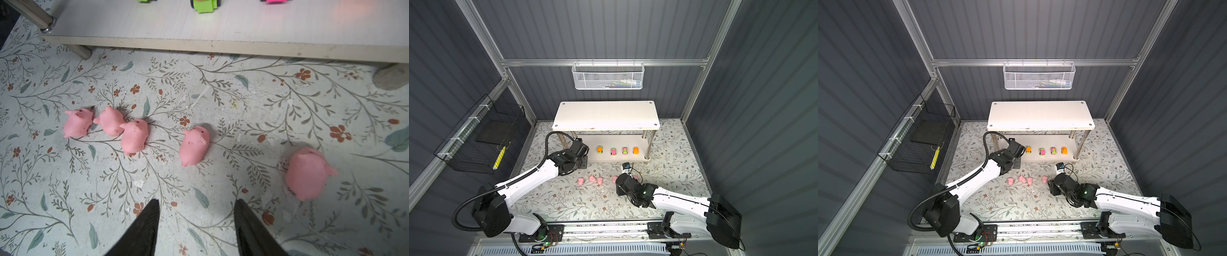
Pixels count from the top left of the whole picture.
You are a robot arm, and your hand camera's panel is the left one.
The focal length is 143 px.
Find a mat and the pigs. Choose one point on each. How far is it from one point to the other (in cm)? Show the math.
Mat: at (221, 99), depth ≈ 19.7 cm
Pigs: at (194, 145), depth ≈ 16.4 cm
Difference in the image plane ≈ 6.5 cm
Depth difference = 19.7 − 16.4 = 3.3 cm
Distance = √(difference in the image plane² + depth difference²) = √(6.5² + 3.3²) = 7.3 cm
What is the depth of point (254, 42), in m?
0.135
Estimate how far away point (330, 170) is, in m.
0.128
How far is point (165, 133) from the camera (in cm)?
20.5
